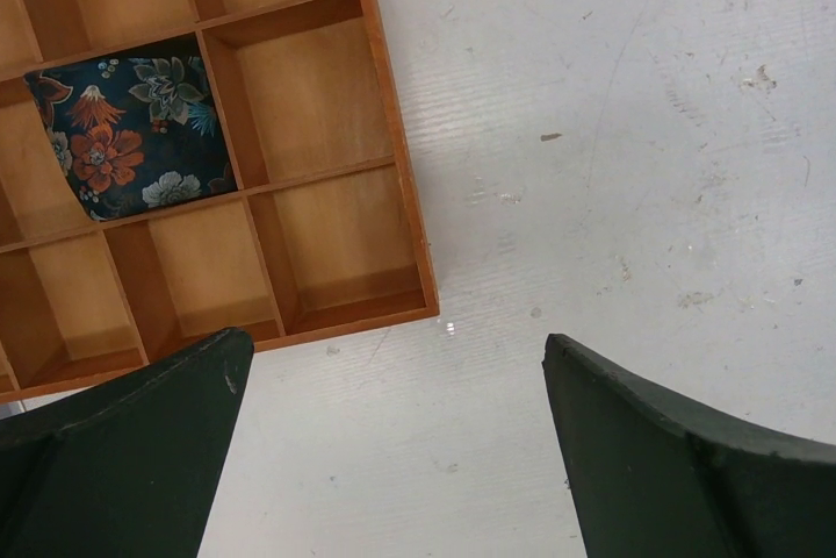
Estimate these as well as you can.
The lateral correction needed for the wooden divided tray at pixel [67, 297] is to the left.
In the pointing direction, the distance still to close between the jaws and the wooden divided tray at pixel [67, 297] is 12 cm.
